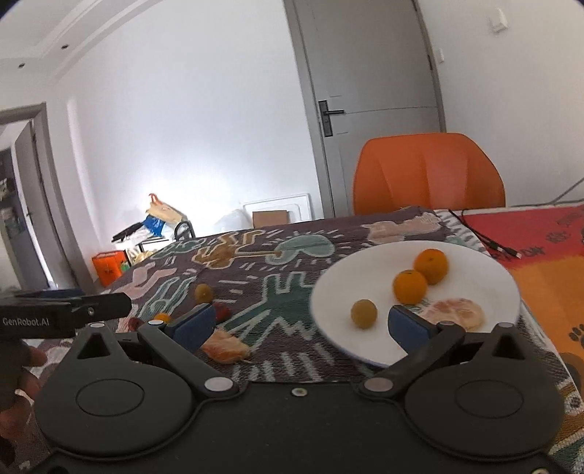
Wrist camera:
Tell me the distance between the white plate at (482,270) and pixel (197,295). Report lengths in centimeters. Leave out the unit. 35.0
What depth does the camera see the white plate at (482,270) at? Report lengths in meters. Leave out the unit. 0.245
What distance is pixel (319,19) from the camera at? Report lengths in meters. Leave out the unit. 1.315
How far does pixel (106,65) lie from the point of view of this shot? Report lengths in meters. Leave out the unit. 1.540
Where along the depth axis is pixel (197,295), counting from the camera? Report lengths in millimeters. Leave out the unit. 342
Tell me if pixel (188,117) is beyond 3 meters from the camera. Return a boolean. false
